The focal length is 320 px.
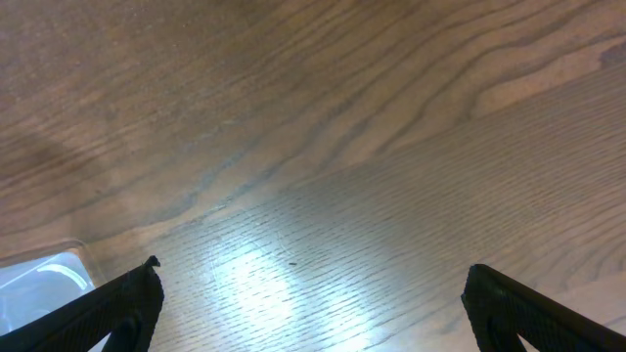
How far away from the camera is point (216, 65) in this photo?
22.3cm

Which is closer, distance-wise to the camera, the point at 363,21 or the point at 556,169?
the point at 363,21

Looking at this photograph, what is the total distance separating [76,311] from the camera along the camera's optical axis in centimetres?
6.7

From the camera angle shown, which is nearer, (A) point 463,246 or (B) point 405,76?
(B) point 405,76

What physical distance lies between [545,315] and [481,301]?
21 mm

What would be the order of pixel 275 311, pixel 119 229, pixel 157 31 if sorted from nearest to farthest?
pixel 157 31 → pixel 119 229 → pixel 275 311

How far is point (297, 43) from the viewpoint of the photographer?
0.222 m

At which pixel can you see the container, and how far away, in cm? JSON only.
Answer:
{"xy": [39, 279], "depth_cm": 25.3}

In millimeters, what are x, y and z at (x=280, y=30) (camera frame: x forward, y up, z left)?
(220, 100, 21)

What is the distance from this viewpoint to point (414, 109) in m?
0.236

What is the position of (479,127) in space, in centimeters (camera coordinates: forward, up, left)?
(24.2, 3.6, -13.0)

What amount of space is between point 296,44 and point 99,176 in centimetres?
17.6

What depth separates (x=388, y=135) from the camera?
0.240 meters

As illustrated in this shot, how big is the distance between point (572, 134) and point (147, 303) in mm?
305

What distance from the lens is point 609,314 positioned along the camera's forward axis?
0.288m

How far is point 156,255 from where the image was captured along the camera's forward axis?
0.833 feet

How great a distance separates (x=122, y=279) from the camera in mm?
81

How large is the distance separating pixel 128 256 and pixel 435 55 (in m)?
0.282
